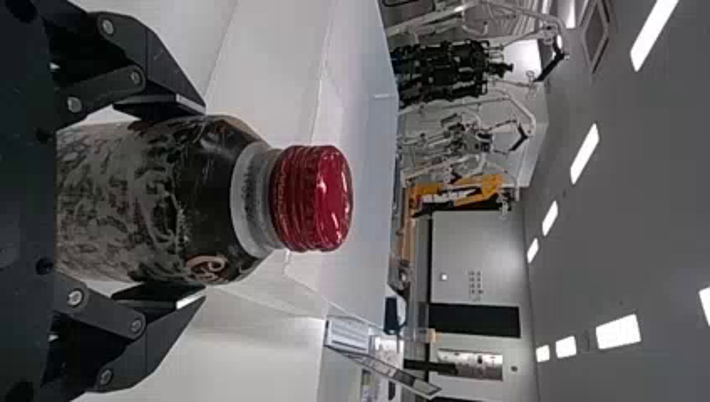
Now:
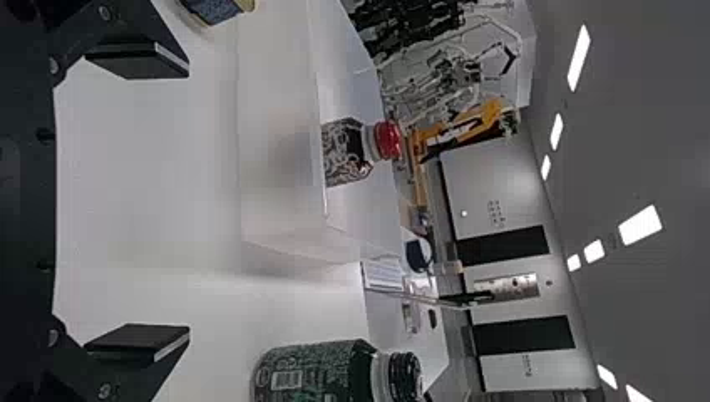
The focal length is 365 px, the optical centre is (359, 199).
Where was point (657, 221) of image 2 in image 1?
[636, 332]
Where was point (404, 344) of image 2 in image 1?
out of view
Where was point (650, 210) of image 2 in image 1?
[631, 319]
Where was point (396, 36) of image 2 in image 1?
[417, 88]
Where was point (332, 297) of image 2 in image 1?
[277, 363]
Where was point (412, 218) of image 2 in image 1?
[392, 271]
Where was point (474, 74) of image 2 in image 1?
[484, 144]
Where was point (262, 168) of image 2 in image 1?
hidden
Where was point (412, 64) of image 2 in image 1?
[426, 120]
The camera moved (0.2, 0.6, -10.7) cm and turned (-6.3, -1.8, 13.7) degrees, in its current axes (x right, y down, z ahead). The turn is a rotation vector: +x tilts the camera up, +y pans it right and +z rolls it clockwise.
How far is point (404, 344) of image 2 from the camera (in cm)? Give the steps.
In image 1: out of view, so can't triangulate
Depth by eye ≈ 110.4 cm
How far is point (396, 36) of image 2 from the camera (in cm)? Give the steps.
In image 1: (417, 88)
Lens distortion: small
Corrected for the turn = (417, 88) rotated by (6.3, 1.8, -13.7) degrees = (397, 29)
Parallax in y = 29 − 36 = -7 px, too small to triangulate
Depth by eye ≈ 297.4 cm
